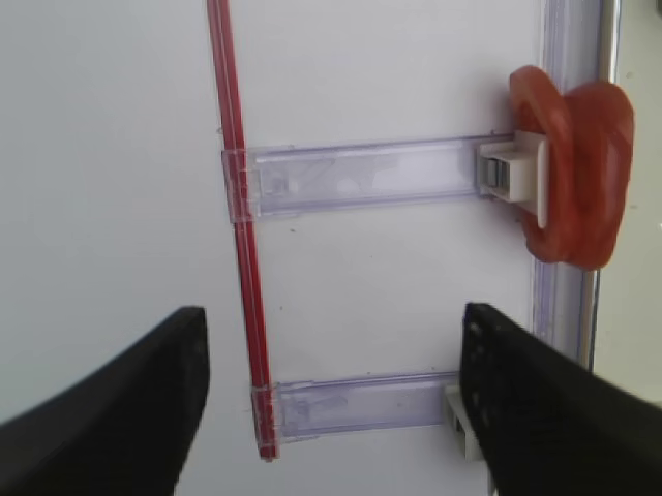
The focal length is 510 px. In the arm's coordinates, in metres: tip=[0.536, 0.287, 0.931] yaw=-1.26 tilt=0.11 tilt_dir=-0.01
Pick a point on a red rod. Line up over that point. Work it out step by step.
Red rod: pixel (251, 302)
Going straight down, the gripper lands at: (320, 198)
Error right in the picture ≈ -0.039 m
Error up in the picture ≈ -0.060 m
Picture right, in the arm's axes = (cos(yaw), sin(yaw)) = (cos(-1.26), sin(-1.26)) = (0.306, -0.952)
Picture up, in the arm's axes = (-sin(yaw), cos(yaw)) = (0.952, 0.306)
Move = error right · picture right + error up · picture up = -0.039 · (0.306, -0.952) + (-0.060) · (0.952, 0.306) = (-0.069, 0.019) m
New position = tip + move = (0.536, 0.287) + (-0.069, 0.019) = (0.467, 0.306) m
Length of the move = √((-0.069)² + 0.019²) = 0.072 m
Lined up before the move (within 0.02 m)? 0.072 ≥ 0.02, so no
